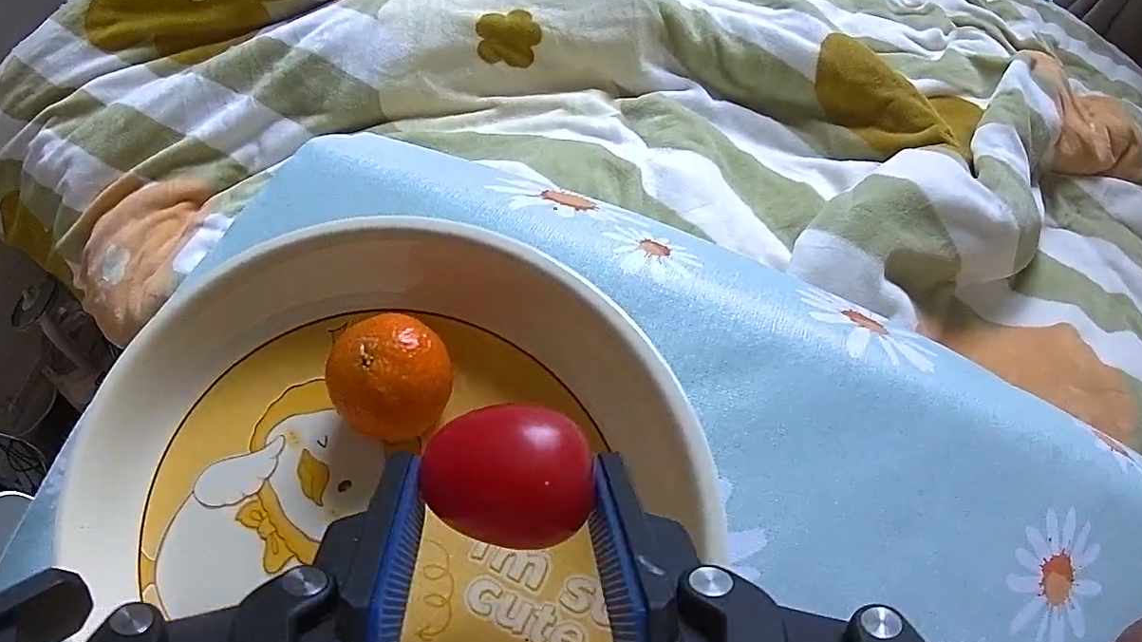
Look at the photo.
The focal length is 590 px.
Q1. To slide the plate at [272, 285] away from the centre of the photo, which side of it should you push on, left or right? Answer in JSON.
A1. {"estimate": "right"}

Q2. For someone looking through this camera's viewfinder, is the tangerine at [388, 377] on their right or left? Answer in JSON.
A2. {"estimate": "left"}

